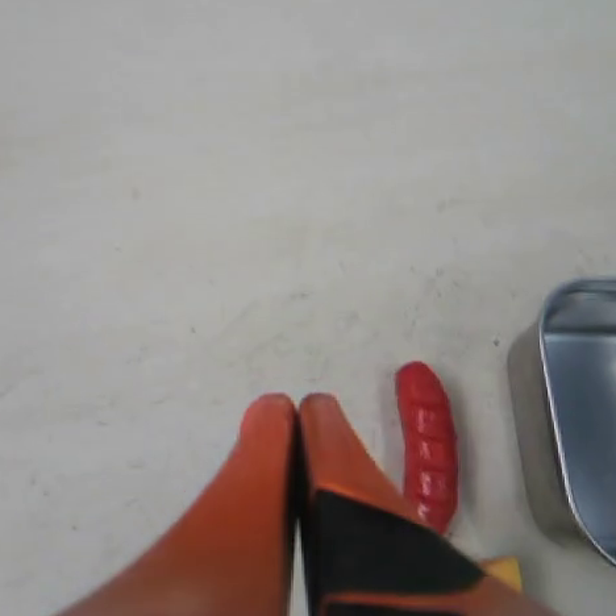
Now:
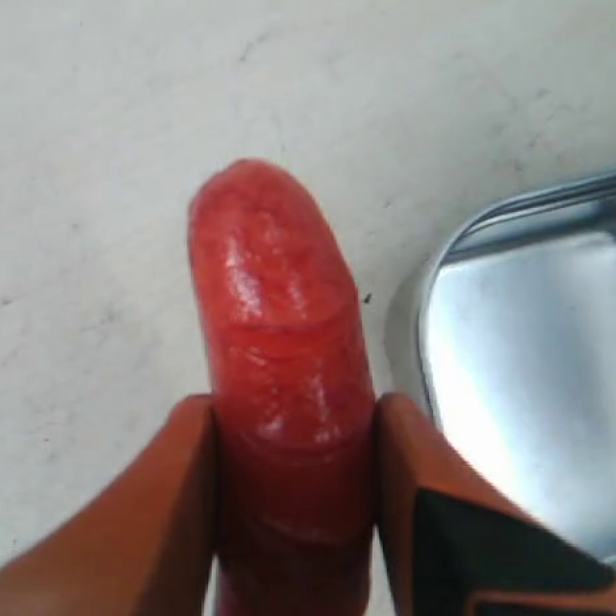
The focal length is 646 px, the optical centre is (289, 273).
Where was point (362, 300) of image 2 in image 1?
[493, 342]
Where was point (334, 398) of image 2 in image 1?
moved
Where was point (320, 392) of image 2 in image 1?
moved
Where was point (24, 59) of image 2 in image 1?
[333, 184]
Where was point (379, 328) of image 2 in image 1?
[502, 360]
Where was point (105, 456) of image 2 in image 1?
[340, 388]
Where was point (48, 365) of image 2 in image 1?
[318, 332]
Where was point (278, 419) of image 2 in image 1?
moved
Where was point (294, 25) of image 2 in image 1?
[470, 195]
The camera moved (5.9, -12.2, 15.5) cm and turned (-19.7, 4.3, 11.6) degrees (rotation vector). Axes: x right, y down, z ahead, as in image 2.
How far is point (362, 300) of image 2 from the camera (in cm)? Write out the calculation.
Match in image 1: (493, 342)
Lens distortion: small
With the camera's turn undone = (493, 342) rotated by (19.7, -4.3, -11.6) degrees = (433, 80)
Shift in y = 80 − 300 = -220 px
Pixels from centre = 80 − 273 = -193 px
Depth = (focal length × move down − pixels from centre × move ahead) / shift = (646 × (-12.2) − (-193) × 15.5) / (-220) = (-7881.2 − (-2991.5)) / (-220) = -4889.7 / (-220) = 22.2 cm
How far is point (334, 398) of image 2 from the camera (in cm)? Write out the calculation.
Match in image 1: it moved, so can't triangulate
Estimated depth ≈ 10.0 cm
